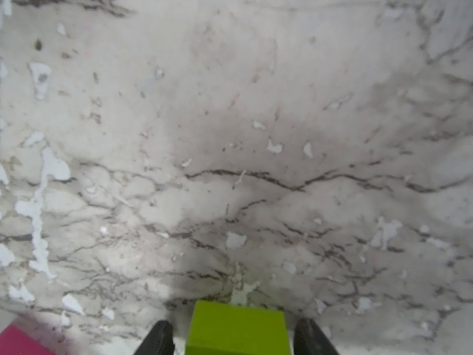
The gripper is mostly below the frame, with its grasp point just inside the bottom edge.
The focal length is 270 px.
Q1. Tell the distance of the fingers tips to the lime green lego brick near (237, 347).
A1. 24 millimetres in a straight line.

